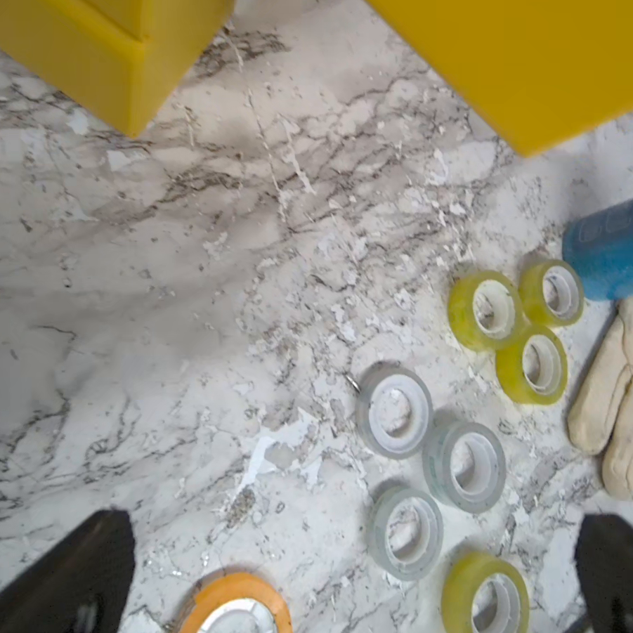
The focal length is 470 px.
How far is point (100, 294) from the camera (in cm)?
21.7
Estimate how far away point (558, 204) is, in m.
0.38
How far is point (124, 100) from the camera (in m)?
0.20
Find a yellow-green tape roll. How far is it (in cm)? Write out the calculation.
Position in the image: (484, 620)
Edge pixels: (442, 595), (527, 624)
Span in the image = sqrt((527 - 442)^2 + (624 - 595)^2) = 90 px
Actual span ≈ 5.2 cm
Distance = focal length * actual span / span in the image = 470 * 5.2 / 90 = 27.2 cm
